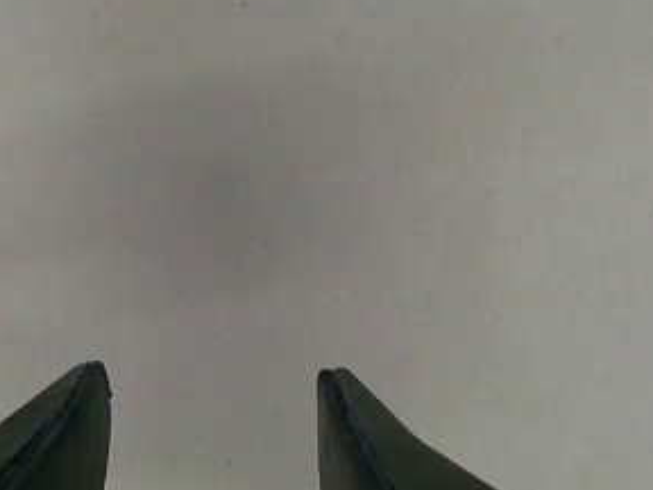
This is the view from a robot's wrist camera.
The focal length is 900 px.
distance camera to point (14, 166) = 19.7 centimeters
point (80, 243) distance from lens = 20.2 centimeters
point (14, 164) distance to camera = 19.6 centimeters
